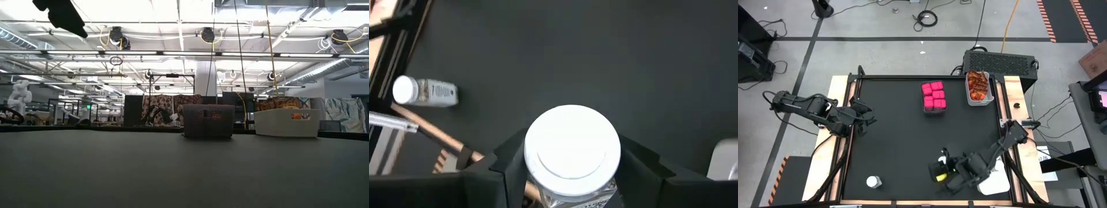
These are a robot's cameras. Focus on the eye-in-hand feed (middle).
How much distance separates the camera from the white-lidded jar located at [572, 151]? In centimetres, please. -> 8.4 cm
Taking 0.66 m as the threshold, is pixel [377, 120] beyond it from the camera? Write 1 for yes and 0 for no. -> 0
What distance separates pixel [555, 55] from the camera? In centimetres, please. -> 35.8 cm
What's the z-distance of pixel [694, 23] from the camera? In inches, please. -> 11.7 in
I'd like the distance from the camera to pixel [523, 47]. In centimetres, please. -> 37.7 cm
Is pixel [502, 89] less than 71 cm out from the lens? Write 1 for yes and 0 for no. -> 1
